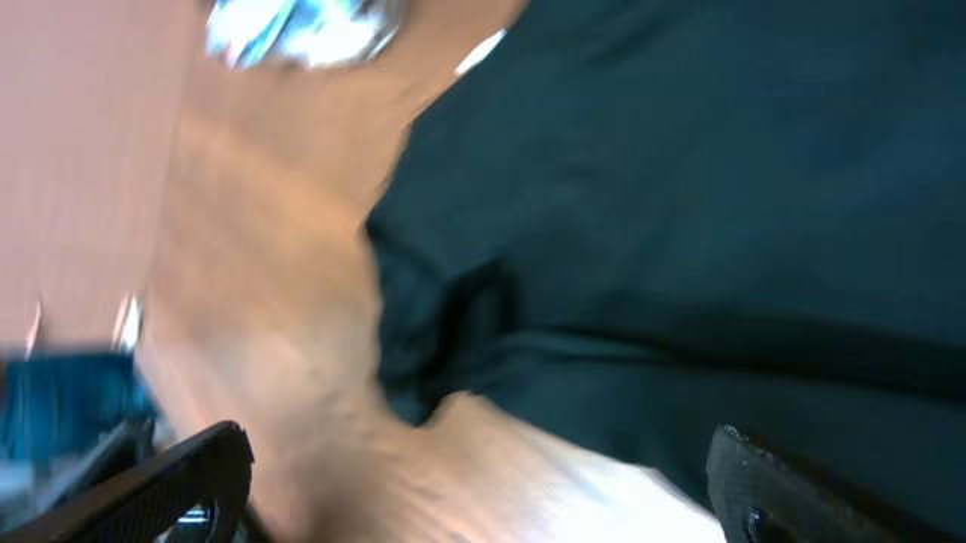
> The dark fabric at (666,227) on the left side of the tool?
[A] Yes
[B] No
B
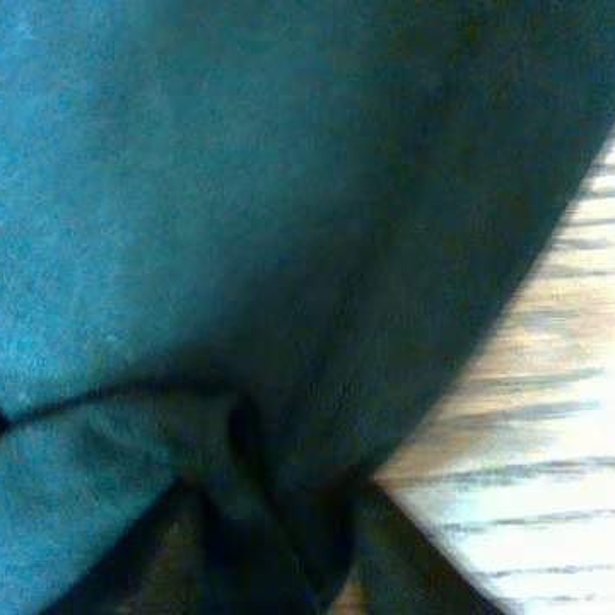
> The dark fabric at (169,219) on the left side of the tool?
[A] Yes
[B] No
A
